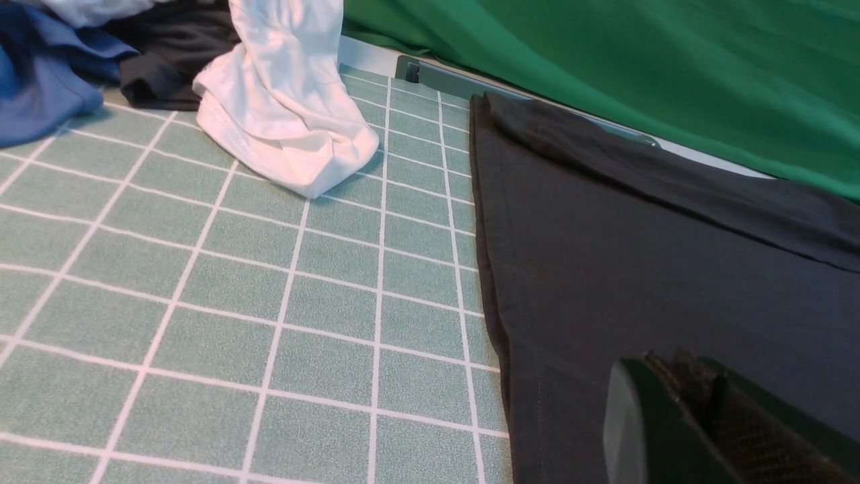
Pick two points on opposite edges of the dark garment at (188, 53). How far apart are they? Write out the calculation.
Real size ≈ 8.2 cm
Endpoints: (120, 72), (239, 40)
Apparent size = √((239 − 120)² + (72 − 40)²) = 123 px
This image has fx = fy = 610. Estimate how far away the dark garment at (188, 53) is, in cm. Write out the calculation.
Distance = focal length × real size ÷ apparent size = 610 × 8.2 ÷ 123 = 40.7 cm
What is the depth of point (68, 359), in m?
0.232
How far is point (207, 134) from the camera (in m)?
0.375
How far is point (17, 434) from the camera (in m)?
0.204
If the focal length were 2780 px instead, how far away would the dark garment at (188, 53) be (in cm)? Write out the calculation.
Distance = focal length × real size ÷ apparent size = 2780 × 8.2 ÷ 123 = 185.3 cm
